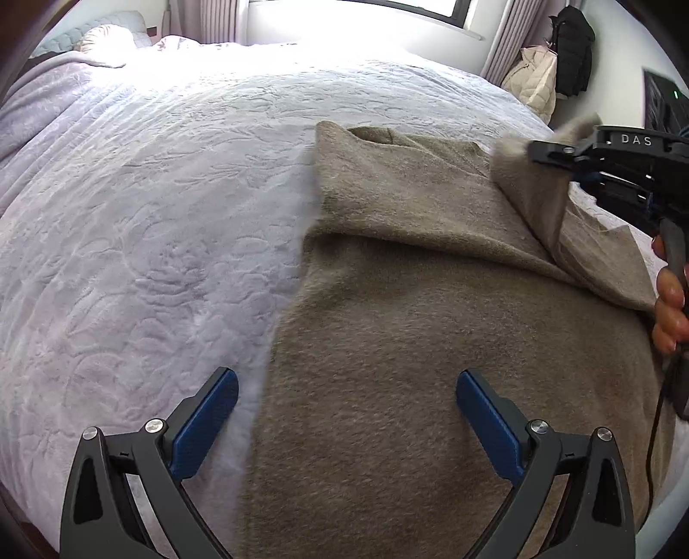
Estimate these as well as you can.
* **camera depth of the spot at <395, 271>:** 13.3 centimeters
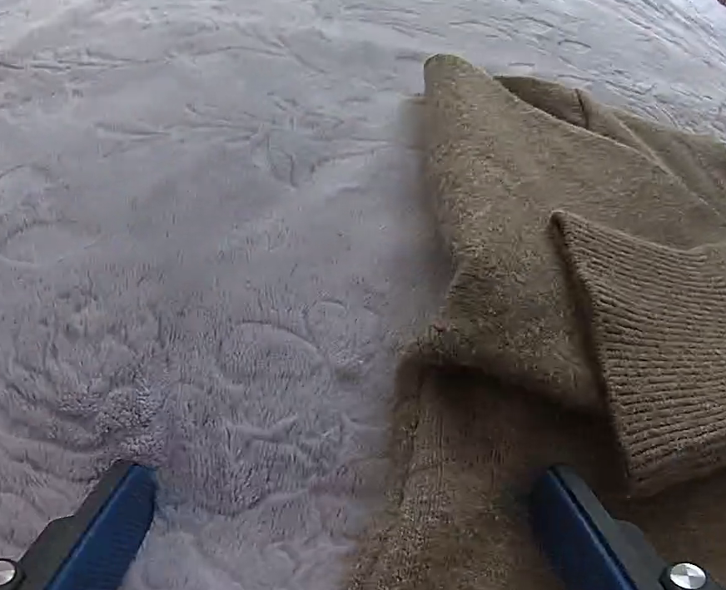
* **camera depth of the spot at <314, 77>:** 20.0 centimeters
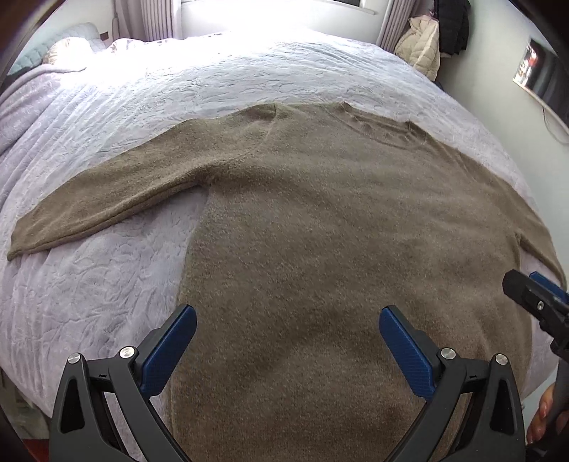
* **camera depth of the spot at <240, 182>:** 16.9 centimeters
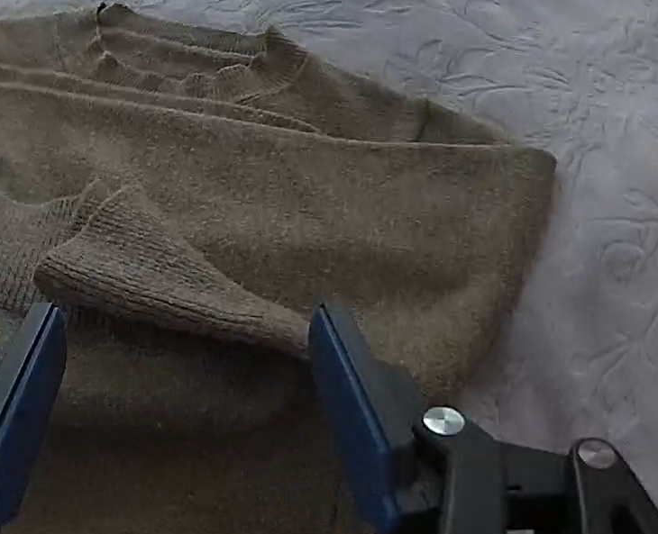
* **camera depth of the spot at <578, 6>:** 33.3 centimeters
